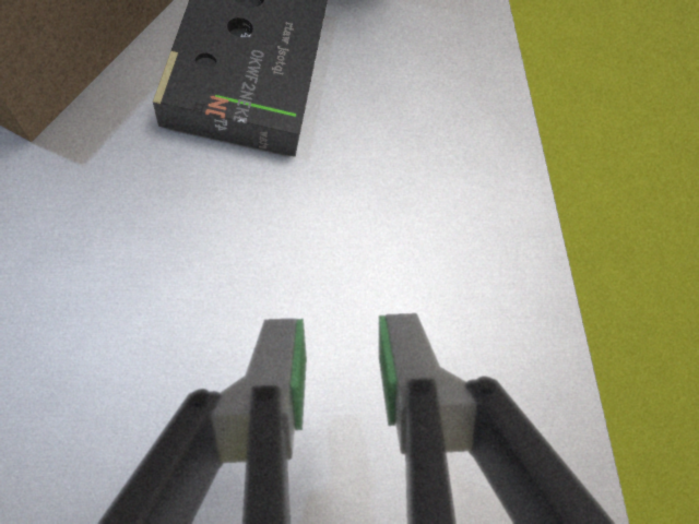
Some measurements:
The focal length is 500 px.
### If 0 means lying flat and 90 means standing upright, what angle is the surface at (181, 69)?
Approx. 0°

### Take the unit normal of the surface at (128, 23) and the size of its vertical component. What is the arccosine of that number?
Approx. 90°

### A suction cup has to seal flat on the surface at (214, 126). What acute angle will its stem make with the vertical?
Approx. 90°

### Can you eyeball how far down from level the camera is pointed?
Approx. 65°

